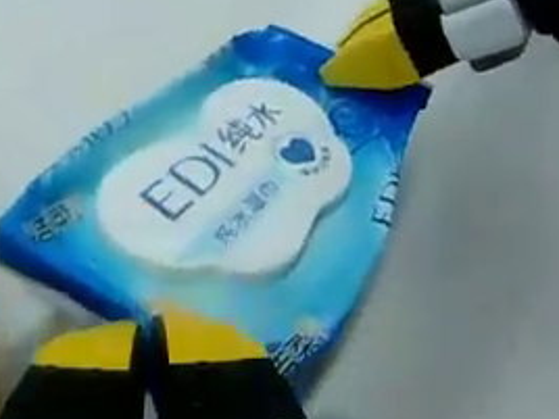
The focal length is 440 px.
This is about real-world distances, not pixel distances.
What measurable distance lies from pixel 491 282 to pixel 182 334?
0.208 meters

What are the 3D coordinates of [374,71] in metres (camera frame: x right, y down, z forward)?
(0.043, -0.057, 0.183)

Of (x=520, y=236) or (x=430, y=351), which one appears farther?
(x=520, y=236)

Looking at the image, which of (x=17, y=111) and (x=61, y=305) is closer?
(x=61, y=305)

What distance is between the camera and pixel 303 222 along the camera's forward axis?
16.2 centimetres

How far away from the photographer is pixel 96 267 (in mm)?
133

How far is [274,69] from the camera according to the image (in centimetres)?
20.5

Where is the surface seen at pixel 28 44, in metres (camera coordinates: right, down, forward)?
(-0.169, -0.110, 0.248)

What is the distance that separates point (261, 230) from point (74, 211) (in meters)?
0.066

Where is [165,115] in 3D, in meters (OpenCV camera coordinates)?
(-0.046, -0.039, 0.174)

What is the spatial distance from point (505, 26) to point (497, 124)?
0.659ft

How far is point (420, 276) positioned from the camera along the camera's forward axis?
237mm

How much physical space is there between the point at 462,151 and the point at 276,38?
6.41 inches

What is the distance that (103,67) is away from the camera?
253 millimetres

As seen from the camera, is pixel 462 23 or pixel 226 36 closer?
pixel 462 23

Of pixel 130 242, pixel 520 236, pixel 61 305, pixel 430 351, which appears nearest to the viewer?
pixel 130 242

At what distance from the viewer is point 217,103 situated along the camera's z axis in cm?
18.4

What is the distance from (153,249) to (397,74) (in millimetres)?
121

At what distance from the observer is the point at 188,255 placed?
14.3 cm

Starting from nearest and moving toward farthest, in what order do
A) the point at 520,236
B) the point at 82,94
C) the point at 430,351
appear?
1. the point at 430,351
2. the point at 82,94
3. the point at 520,236

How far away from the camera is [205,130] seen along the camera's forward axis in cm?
17.4

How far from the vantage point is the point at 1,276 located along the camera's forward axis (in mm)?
178

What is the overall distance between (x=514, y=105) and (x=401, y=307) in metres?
0.220
